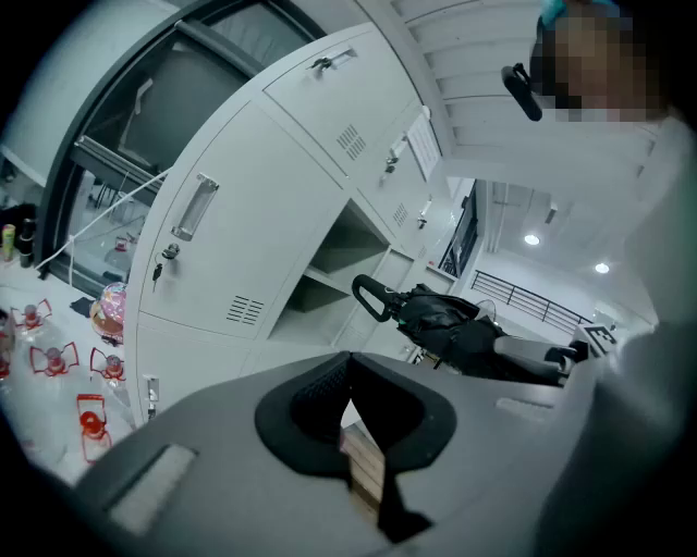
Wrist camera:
Report the depth difference of pixel [476, 158] with respect to pixel [323, 302]. Measure in metres.

roughly 0.401 meters

How far is pixel [476, 158] to pixel [449, 348] (metres)?

roughly 1.775 meters

Assess if pixel [258, 199] is at a larger distance from the camera than pixel [449, 348].

yes

need distance pixel [349, 307] to pixel [323, 302]
Measure in metres.

roughly 0.133 meters

What depth would a depth sensor at the camera report for pixel [452, 150] (metres)?

roughly 1.222 meters

Can you tell me whether pixel [349, 307] or pixel [333, 250] is closer to the camera?

pixel [349, 307]

Distance, pixel [258, 199] to pixel [333, 250] (metres)?

roughly 0.504 meters

